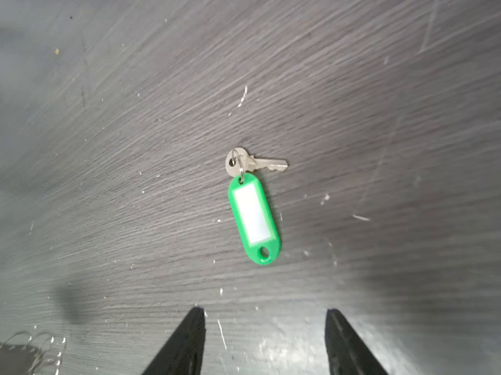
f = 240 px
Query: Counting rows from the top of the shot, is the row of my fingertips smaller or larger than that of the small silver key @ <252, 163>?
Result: Larger.
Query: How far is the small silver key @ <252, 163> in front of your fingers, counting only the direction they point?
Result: 2.5 inches.
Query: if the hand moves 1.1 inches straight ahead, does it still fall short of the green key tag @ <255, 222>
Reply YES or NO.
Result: YES.
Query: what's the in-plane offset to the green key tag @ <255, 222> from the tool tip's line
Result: 0.3 inches to the left; 0.4 inches up.
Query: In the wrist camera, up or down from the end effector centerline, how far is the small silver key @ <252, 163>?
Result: 1.4 inches up.
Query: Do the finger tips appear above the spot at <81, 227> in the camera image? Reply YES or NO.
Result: NO.
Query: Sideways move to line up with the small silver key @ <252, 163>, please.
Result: 0.4 inches to the left.
